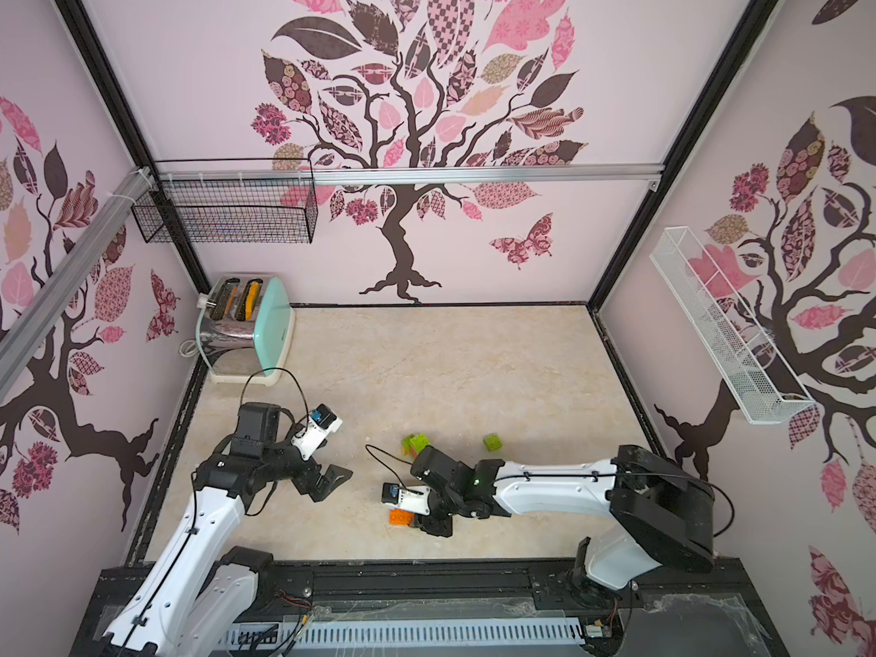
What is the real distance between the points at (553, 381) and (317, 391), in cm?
62.3
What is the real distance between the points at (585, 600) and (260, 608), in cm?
54.9
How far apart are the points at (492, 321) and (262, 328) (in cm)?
66.5
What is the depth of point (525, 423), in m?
1.010
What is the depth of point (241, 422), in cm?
61.8
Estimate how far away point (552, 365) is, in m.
1.095
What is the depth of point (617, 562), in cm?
57.3
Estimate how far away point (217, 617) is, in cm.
53.8
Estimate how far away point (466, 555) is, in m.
0.796
